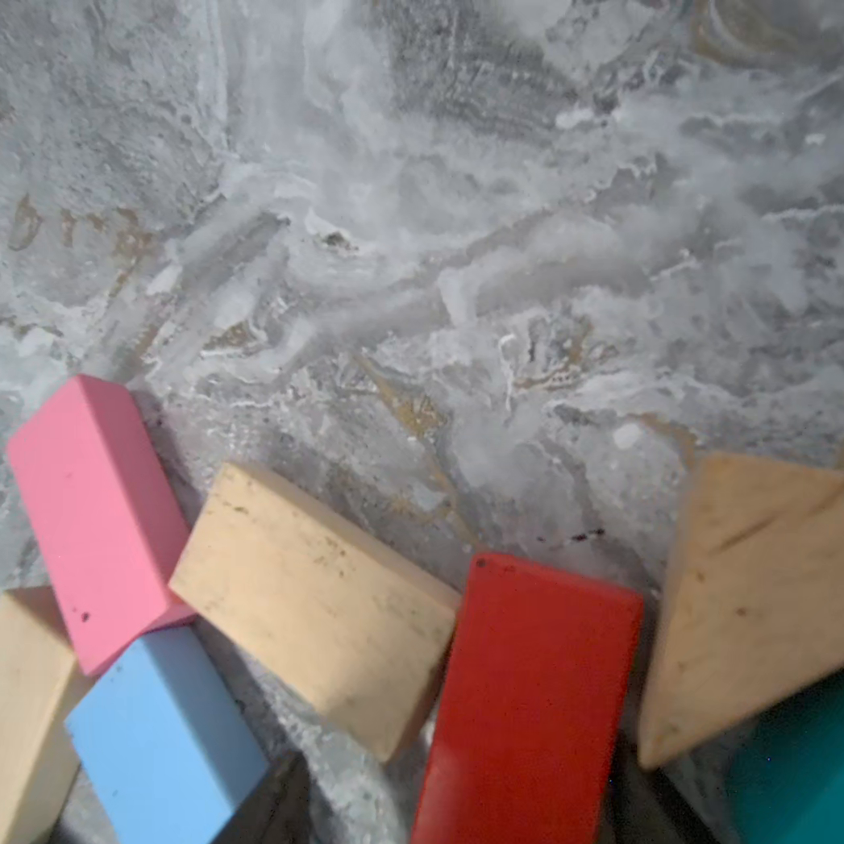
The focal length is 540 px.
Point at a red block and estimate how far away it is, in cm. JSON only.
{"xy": [519, 754], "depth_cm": 7.8}
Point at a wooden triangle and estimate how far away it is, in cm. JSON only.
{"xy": [804, 577], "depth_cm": 6.5}
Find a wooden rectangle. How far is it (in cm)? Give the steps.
Location: (313, 603)
Opposite edges: (272, 673), (365, 532)
Span in the image = √((365 − 272)² + (673 − 532)²) = 169 px
Actual span ≈ 2.8 cm
Depth = focal length × actual span ÷ span in the image = 540 × 2.8 ÷ 169 = 8.9 cm
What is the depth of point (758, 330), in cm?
9.2
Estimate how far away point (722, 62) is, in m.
0.098
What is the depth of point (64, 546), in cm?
11.5
